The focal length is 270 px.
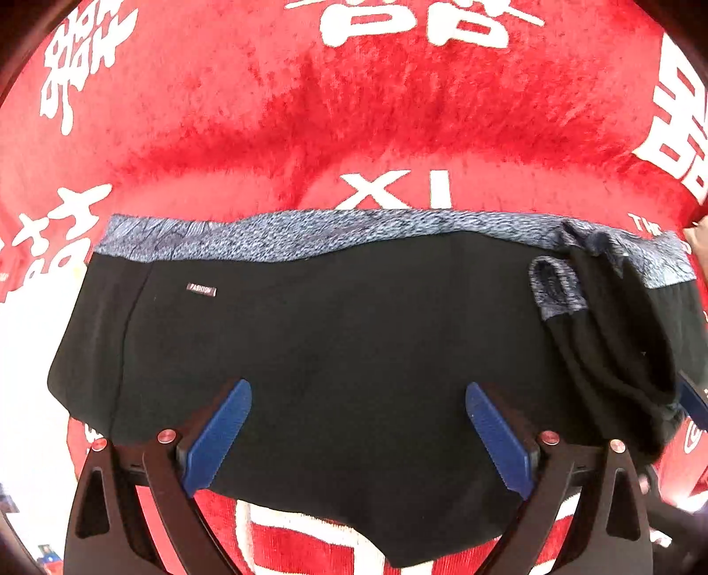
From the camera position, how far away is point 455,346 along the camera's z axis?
13.3 centimetres

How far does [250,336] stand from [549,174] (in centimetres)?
30.2

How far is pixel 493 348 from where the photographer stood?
0.128 meters

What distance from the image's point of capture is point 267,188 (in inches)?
9.15

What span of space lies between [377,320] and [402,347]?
2.1cm

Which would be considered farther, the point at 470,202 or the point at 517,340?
the point at 470,202

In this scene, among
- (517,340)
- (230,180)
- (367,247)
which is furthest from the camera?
(230,180)

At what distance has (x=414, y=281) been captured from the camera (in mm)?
153

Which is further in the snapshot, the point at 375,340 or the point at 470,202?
the point at 470,202

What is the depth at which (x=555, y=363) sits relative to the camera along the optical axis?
0.117 meters

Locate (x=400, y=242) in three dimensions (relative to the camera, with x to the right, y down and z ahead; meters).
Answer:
(0.028, -0.037, 0.169)

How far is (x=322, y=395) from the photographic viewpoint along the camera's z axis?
0.134m

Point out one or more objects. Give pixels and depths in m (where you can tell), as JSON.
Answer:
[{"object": "red blanket", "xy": [398, 111], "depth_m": 0.171}, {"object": "blue-grey patterned waistband", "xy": [310, 235], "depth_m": 0.184}, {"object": "blue-grey cuff", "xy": [558, 288]}]

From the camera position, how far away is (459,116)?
169 mm

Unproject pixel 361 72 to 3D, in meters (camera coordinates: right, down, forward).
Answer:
(0.003, -0.158, 0.139)

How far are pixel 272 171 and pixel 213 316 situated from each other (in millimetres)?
146

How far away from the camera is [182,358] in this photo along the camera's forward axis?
152mm

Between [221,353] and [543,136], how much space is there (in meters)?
0.307
